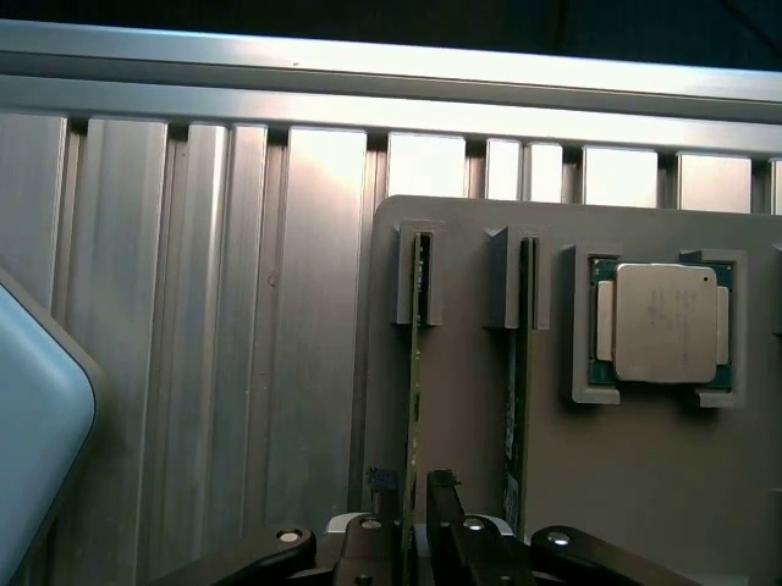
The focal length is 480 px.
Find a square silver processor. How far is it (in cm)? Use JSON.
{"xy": [666, 302], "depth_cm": 17.1}
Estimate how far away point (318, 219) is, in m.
0.191
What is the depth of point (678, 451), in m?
0.184
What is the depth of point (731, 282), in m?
0.176
